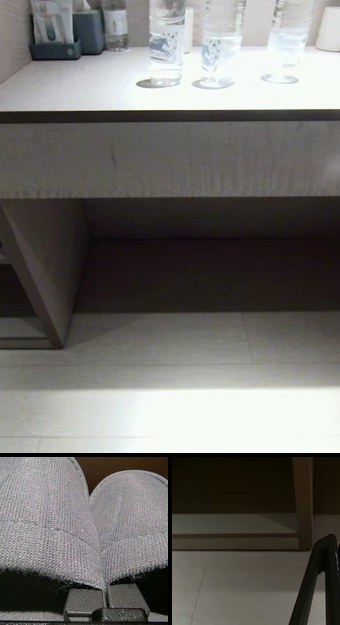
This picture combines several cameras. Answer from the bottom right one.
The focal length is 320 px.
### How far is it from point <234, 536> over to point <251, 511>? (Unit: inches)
About 3.5 in.

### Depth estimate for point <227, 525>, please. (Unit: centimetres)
About 90.0 cm.

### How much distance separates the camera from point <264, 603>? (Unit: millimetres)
About 817 mm.

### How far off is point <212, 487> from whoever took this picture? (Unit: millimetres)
About 999 mm.

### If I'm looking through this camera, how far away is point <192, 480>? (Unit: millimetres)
About 1029 mm.

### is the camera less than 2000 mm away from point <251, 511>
Yes.

